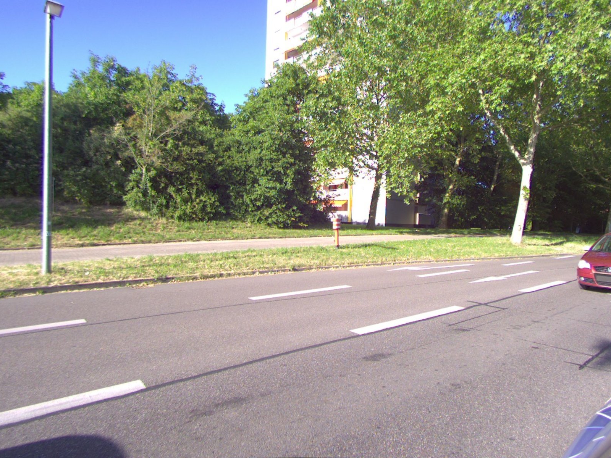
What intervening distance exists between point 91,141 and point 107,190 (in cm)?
277

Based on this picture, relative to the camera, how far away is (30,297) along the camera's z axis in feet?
24.4

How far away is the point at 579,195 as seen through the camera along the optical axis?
49.2 metres

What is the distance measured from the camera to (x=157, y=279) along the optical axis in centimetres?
959

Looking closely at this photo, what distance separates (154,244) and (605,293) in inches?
587

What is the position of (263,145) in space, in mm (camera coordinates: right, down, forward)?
(-2481, -4758, 22353)

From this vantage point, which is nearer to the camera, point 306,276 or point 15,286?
point 15,286

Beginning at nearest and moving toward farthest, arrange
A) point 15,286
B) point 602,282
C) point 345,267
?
point 15,286
point 602,282
point 345,267

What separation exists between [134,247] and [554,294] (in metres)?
13.5

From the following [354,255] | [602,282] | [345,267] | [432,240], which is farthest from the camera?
[432,240]

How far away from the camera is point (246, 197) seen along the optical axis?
70.9 feet

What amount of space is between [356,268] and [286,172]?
11510mm

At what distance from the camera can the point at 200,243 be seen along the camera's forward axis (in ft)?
52.7

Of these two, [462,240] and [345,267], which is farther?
[462,240]

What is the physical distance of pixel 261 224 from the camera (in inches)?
858

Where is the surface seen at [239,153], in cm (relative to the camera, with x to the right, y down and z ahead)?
(-390, -429, 2240)

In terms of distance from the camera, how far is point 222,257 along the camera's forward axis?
11991 millimetres

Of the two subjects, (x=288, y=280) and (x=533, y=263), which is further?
(x=533, y=263)

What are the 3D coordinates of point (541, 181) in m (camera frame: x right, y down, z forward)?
(26.09, -5.02, 42.00)

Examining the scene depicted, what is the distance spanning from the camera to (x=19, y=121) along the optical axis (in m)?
20.1

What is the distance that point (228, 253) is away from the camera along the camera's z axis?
1286 centimetres

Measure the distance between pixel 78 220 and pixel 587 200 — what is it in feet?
183

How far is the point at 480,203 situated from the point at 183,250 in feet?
112
